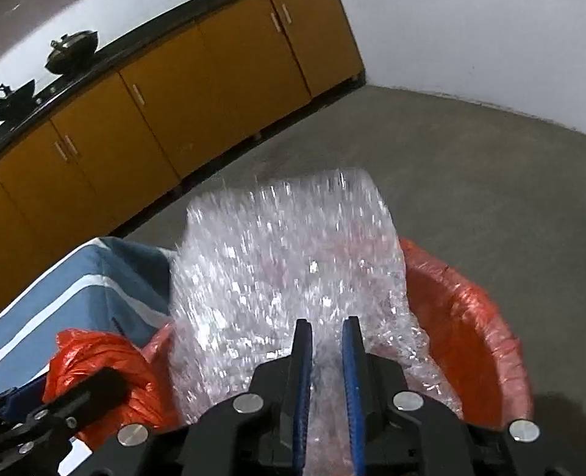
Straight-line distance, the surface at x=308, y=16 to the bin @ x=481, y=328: 187.3 centimetres.
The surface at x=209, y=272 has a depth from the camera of 16.5 centimetres.
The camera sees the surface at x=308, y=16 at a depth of 165.8 centimetres.
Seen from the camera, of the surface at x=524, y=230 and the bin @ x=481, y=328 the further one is the surface at x=524, y=230.
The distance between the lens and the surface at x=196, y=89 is 160.2 centimetres.
